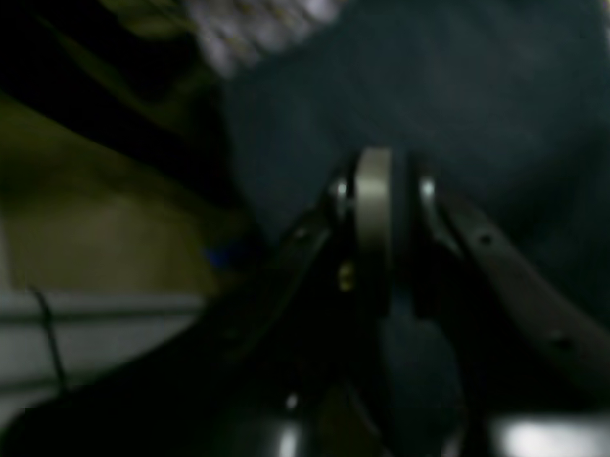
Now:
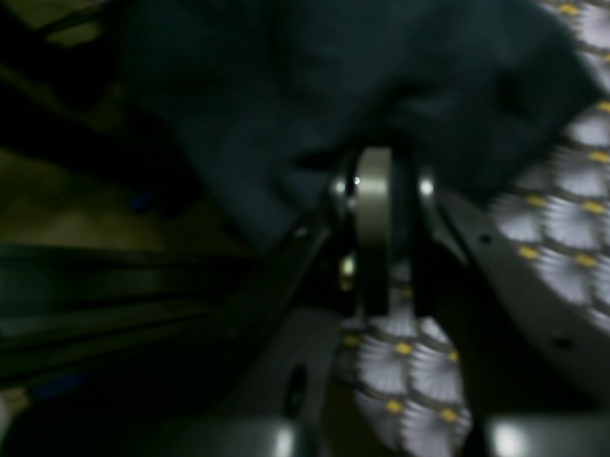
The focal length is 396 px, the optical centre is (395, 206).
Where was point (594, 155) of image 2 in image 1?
out of view
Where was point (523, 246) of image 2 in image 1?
out of view
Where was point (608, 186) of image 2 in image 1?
out of view
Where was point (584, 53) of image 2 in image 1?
out of view
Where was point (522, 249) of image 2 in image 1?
out of view
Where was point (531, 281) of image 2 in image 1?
on the gripper
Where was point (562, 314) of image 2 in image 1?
on the gripper
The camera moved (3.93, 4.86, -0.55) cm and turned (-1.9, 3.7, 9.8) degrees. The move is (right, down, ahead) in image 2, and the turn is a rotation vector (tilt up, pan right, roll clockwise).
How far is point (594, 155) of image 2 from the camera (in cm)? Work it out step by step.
Same point in image 1: out of view, so can't triangulate
Estimated depth ~ 20.3 cm
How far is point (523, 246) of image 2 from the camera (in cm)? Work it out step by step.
Same point in image 1: out of view, so can't triangulate
Estimated depth ~ 20.2 cm
